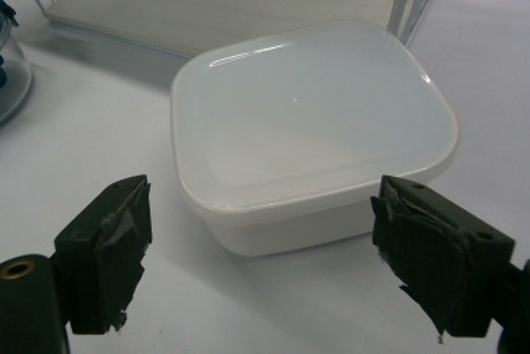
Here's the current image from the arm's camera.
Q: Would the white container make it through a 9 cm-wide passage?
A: no
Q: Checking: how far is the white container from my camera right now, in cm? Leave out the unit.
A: 14.2
